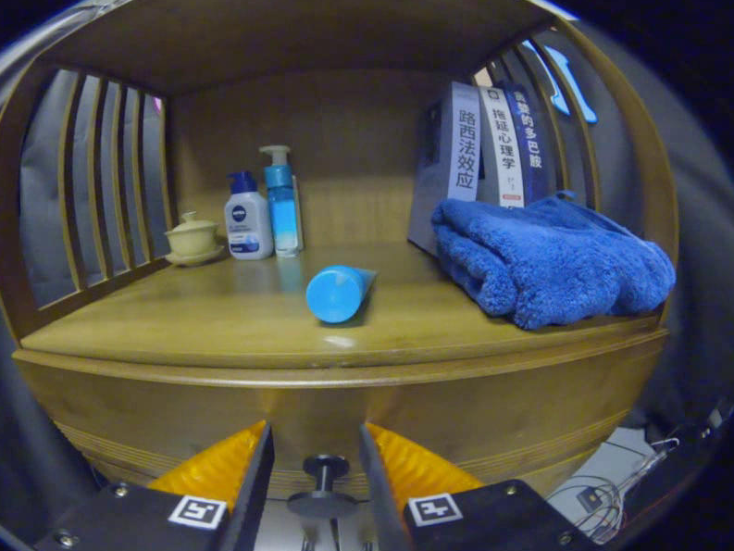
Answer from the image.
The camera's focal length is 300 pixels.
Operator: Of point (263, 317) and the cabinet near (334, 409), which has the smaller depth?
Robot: The cabinet near (334, 409)
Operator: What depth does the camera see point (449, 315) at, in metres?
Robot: 0.180 m
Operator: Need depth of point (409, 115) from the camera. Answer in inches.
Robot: 17.0 in
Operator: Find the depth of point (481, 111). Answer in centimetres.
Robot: 28.9 cm
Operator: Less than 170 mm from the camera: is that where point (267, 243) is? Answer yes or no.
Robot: No
